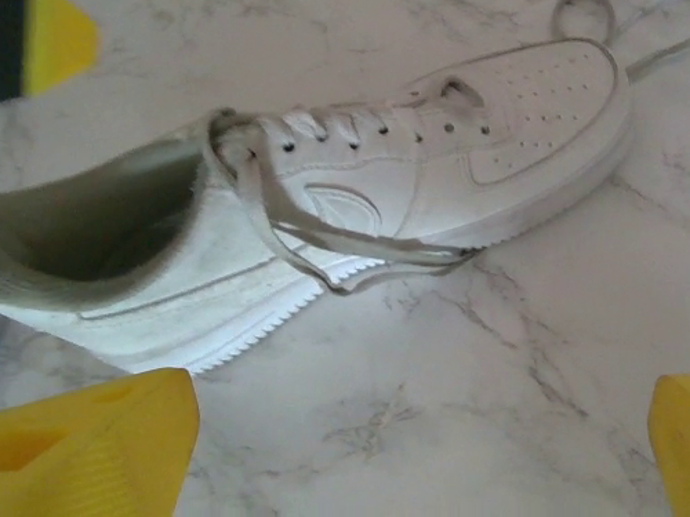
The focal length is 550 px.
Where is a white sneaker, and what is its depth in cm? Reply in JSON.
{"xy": [167, 255], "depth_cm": 19.2}
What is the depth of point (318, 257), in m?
0.212
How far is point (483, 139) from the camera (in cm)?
22.1
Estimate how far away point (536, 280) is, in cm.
25.4
